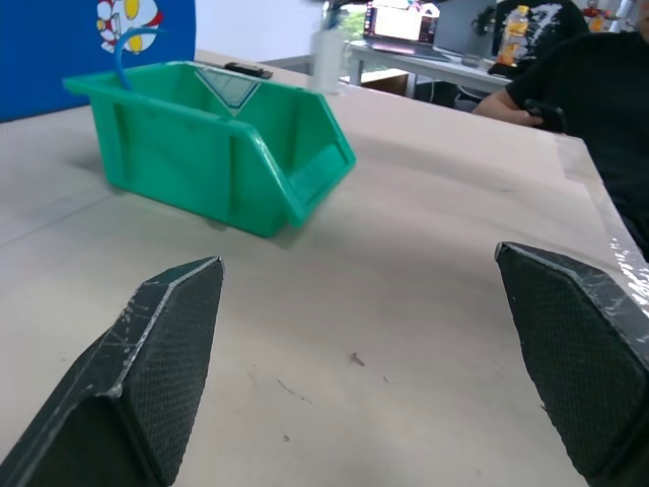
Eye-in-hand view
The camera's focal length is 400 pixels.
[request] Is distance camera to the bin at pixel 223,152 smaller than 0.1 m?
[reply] no
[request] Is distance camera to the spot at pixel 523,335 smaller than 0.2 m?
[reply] yes
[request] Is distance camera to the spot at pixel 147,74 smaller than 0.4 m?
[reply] yes
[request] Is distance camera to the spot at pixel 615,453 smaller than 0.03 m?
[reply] no
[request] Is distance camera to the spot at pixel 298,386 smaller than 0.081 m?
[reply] no
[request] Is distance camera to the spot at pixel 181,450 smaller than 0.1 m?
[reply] yes
